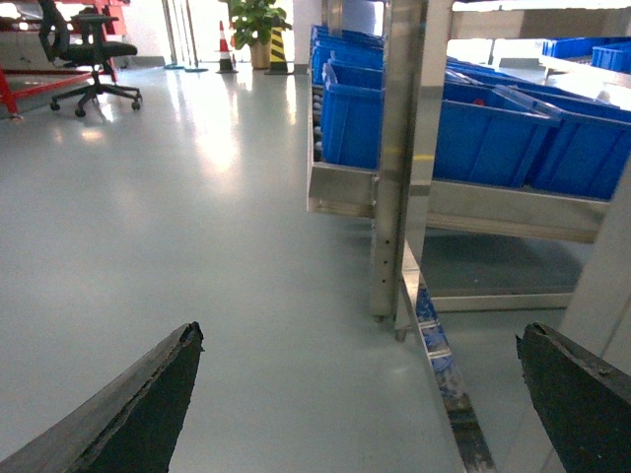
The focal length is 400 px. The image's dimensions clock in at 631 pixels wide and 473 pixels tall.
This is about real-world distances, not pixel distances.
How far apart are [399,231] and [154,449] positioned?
73.5 centimetres

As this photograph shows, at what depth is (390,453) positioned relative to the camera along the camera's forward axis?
66.2 cm

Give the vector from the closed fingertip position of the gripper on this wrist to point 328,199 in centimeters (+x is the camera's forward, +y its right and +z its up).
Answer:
(72.5, 0.5, 11.6)

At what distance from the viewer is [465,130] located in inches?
31.94

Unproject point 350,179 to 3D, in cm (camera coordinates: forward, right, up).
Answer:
(80.4, 5.8, 13.1)

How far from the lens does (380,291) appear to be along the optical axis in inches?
35.02

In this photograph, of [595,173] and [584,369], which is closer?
[584,369]

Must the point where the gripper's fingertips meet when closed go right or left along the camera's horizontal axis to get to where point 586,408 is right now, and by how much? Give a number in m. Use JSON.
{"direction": "right", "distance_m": 0.044}

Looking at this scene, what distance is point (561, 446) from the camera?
0.086 metres

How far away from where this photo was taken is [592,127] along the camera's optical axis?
0.820 meters

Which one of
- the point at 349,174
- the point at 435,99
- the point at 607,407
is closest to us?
the point at 607,407

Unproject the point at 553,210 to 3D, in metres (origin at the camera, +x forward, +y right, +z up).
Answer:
(0.863, 0.509, 0.074)

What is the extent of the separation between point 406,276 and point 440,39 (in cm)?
41.1

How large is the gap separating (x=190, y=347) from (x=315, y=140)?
91.4 centimetres

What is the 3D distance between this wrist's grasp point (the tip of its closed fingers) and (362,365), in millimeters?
768

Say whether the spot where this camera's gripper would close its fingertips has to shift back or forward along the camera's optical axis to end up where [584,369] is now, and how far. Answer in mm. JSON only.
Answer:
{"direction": "back", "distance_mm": 23}

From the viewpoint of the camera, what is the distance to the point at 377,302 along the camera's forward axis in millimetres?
909

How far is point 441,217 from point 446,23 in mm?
402

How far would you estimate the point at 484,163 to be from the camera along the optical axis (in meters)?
0.853

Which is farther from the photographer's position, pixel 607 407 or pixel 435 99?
pixel 435 99

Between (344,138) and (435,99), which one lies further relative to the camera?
(344,138)

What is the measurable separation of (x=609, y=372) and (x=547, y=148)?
0.914m

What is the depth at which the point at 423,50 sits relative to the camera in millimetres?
589

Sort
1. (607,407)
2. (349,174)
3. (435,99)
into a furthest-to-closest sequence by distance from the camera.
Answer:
(349,174), (435,99), (607,407)

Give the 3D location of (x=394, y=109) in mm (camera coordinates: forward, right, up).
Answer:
(684, 126, 234)

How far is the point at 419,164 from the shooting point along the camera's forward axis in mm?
676

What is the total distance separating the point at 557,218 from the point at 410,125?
0.445 metres
